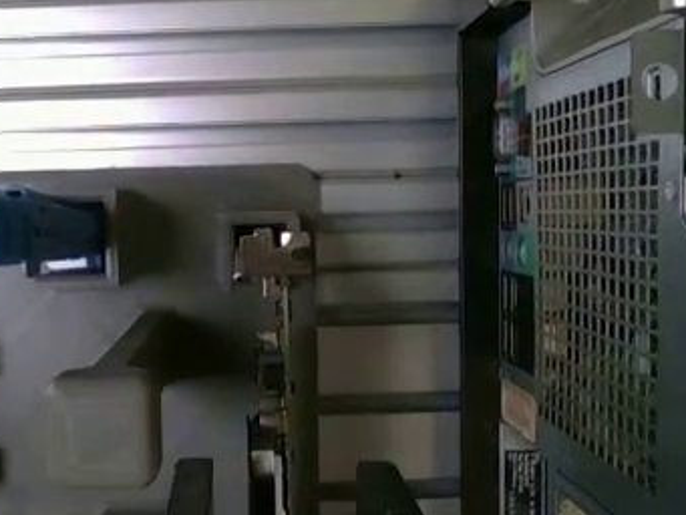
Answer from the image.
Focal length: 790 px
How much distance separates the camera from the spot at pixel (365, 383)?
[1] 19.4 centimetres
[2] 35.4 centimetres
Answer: 2
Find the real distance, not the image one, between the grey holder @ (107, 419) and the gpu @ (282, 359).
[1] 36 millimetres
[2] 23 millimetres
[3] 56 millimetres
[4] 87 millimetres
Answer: 4
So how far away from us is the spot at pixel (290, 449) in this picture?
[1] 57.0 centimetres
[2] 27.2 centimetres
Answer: 2
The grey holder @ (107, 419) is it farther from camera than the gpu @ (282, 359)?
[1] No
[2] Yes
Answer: 1
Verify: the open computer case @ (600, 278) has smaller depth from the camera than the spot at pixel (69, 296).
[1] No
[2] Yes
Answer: 2
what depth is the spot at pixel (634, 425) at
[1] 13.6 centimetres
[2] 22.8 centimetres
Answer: 2
